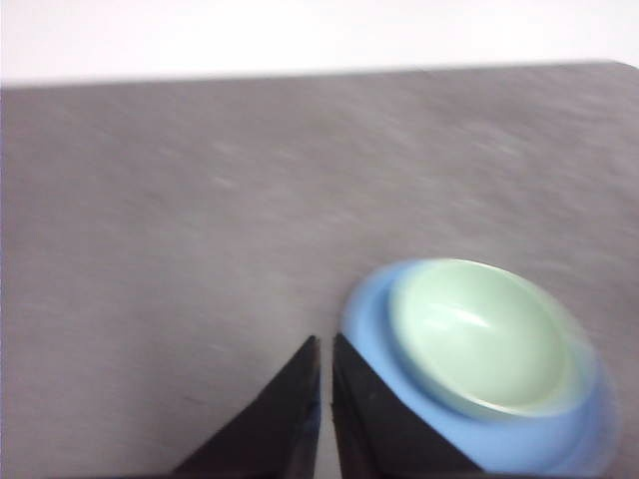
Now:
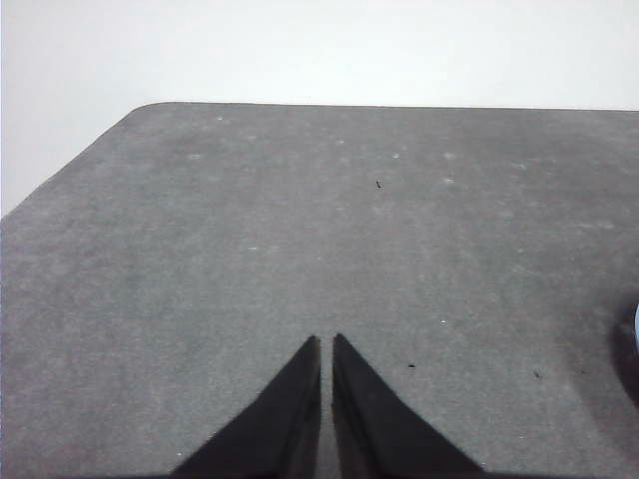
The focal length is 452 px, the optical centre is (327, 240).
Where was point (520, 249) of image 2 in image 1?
[283, 258]
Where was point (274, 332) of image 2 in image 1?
[63, 401]
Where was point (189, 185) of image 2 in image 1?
out of view
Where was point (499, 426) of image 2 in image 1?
hidden
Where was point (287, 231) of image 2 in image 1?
[65, 278]
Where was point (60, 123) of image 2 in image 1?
out of view
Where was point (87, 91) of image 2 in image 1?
out of view
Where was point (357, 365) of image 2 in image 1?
on the gripper
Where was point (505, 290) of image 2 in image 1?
[268, 304]
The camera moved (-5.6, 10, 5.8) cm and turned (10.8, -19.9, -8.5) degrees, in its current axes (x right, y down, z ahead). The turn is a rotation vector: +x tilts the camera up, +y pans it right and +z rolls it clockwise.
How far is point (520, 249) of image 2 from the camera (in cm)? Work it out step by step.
Same point in image 1: (283, 258)
Lens distortion: small
With the camera's turn undone = (283, 258) rotated by (-10.8, 19.9, 8.5) degrees = (434, 352)
Parallax in y = 352 - 249 = 103 px
Pixels from centre = 352 - 240 = 112 px
Depth = (focal length * move down - pixels from centre * move ahead) / parallax = (452 * 10 - 112 * 5.8) / 103 = (4520 - 649.6) / 103 = 3870.4 / 103 = 37.6 cm
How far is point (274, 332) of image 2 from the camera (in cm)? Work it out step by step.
Same point in image 1: (63, 401)
Lens distortion: small
With the camera's turn undone = (63, 401) rotated by (-10.8, 19.9, 8.5) degrees = (208, 446)
Parallax in y = 446 - 332 = 114 px
Pixels from centre = 446 - 240 = 206 px
Depth = (focal length * move down - pixels from centre * move ahead) / parallax = (452 * 10 - 206 * 5.8) / 114 = (4520 - 1194.8) / 114 = 3325.2 / 114 = 29.2 cm
